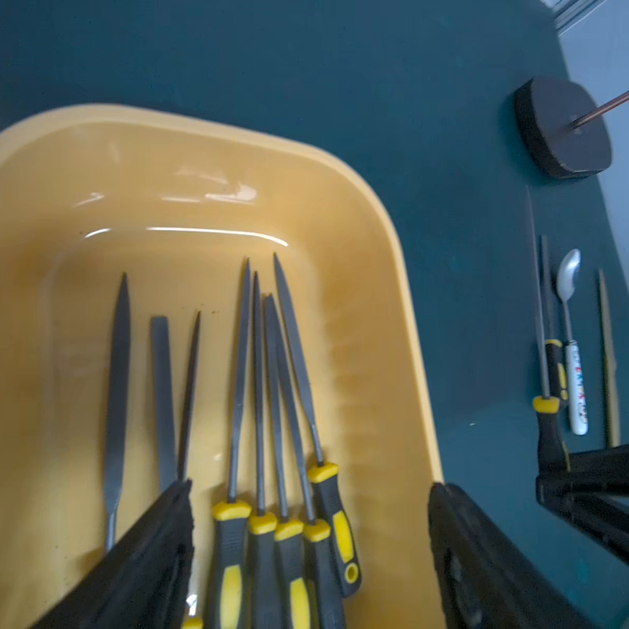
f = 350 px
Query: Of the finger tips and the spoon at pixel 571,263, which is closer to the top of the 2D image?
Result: the spoon at pixel 571,263
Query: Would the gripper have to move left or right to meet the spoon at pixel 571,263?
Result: right
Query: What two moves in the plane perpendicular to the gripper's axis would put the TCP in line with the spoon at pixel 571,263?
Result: right 27.1 cm, down 4.4 cm
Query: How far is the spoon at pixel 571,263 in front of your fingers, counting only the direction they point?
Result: 29.1 cm
